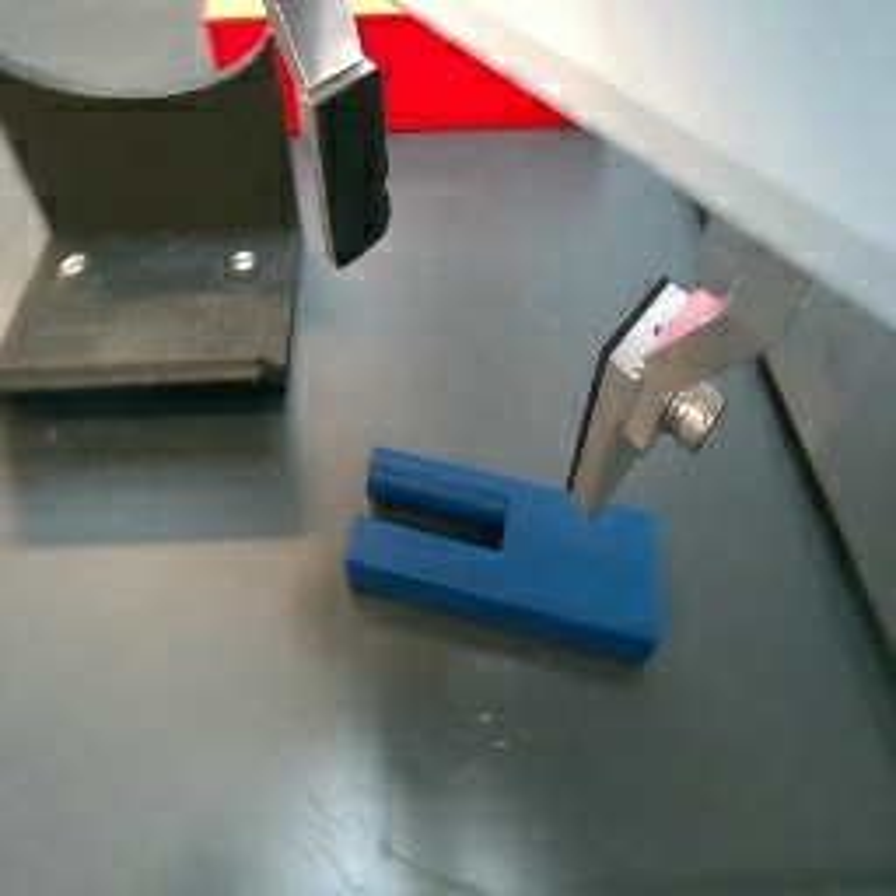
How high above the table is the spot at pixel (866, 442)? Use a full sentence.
The spot at pixel (866, 442) is 0.021m above the table.
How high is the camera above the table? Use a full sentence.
The lens's height over the table is 0.172m.
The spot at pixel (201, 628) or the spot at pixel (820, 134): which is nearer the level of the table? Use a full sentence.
The one that's lower is the spot at pixel (201, 628).
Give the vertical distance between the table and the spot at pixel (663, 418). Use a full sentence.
Relative to the table, the height of the spot at pixel (663, 418) is 0.090m.
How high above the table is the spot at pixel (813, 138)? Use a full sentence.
The spot at pixel (813, 138) is 0.143m above the table.
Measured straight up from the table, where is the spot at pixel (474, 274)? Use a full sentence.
The spot at pixel (474, 274) is 0.000m above the table.
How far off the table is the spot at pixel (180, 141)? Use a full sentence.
Relative to the table, the height of the spot at pixel (180, 141) is 0.042m.
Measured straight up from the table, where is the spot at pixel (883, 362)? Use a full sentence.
Measured up from the table, the spot at pixel (883, 362) is at 0.033m.
